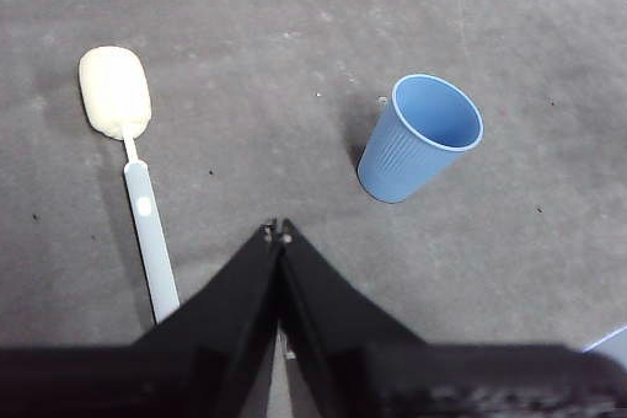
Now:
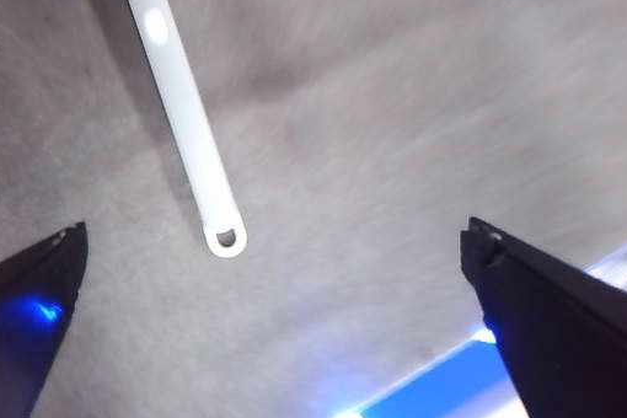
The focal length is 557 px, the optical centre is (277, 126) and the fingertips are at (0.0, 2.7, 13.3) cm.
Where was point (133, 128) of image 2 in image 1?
[118, 275]
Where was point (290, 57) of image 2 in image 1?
[231, 237]
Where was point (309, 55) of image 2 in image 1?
[243, 237]
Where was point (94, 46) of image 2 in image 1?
[100, 222]
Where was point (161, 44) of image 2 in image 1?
[146, 216]
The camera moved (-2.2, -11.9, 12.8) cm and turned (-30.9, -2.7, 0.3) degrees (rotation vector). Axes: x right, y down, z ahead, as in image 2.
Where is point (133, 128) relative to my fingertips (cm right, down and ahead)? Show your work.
Same point in image 1: (118, 275)
Lens distortion: small
With the camera's turn undone = (118, 275) rotated by (30.9, 2.7, -0.3) degrees = (146, -32)
Disparity in y = -32 - 128 = -160 px
Pixels from centre = -32 - 126 = -158 px
Depth = (focal length * move down - pixels from centre * move ahead) / disparity = (557 * (-11.9) - (-158) * 12.8) / (-160) = (-6628.3 - (-2022.4)) / (-160) = -4605.9 / (-160) = 28.8 cm
Right of the camera = (x - centre x) * depth / focal length = (133 - 277) * 28.8 / 557 = -7.4 cm
Down from the camera = (y - centre y) * depth / focal length = (128 - 126) * 28.8 / 557 = 0.1 cm
From the fingertips = (right, down, depth) - fingertips = (-7.4, 0.1, 28.8) - (0.0, 2.7, 13.3) = (-7.4, -2.6, 15.5) cm
Between the fingers? no
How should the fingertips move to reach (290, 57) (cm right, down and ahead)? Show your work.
Same point in image 1: (231, 237)
Lens distortion: small
With the camera's turn undone = (231, 237) rotated by (30.9, 2.7, -0.3) degrees = (256, -72)
Disparity in y = -72 - 57 = -129 px
Pixels from centre = -72 - 126 = -198 px
Depth = (focal length * move down - pixels from centre * move ahead) / disparity = (557 * (-11.9) - (-198) * 12.8) / (-129) = (-6628.3 - (-2534.4)) / (-129) = -4093.9 / (-129) = 31.7 cm
Right of the camera = (x - centre x) * depth / focal length = (290 - 277) * 31.7 / 557 = 0.7 cm
Down from the camera = (y - centre y) * depth / focal length = (57 - 126) * 31.7 / 557 = -3.9 cm
From the fingertips = (right, down, depth) - fingertips = (0.7, -3.9, 31.7) - (0.0, 2.7, 13.3) = (0.7, -6.6, 18.4) cm
Between the fingers? no
